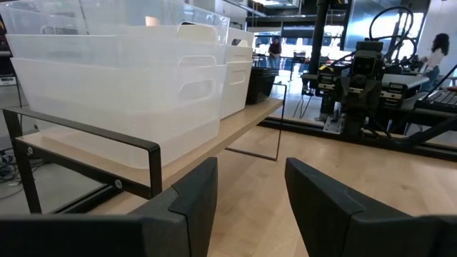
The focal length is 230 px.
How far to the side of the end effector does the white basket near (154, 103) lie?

left 6.7 cm

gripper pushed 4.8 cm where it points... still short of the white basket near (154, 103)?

yes

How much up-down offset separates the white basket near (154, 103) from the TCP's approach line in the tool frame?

up 1.5 cm

